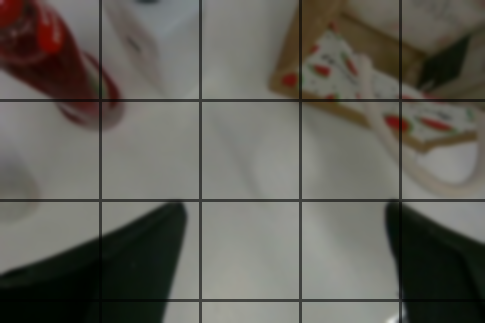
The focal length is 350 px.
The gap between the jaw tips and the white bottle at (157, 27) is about 15.3 cm.
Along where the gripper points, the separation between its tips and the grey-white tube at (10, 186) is 11.5 cm.
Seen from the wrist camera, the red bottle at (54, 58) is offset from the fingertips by 14.3 cm to the left.
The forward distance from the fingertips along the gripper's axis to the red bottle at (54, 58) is 10.6 cm.
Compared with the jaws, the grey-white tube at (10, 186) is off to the left.
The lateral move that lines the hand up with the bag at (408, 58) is 16.4 cm to the right.
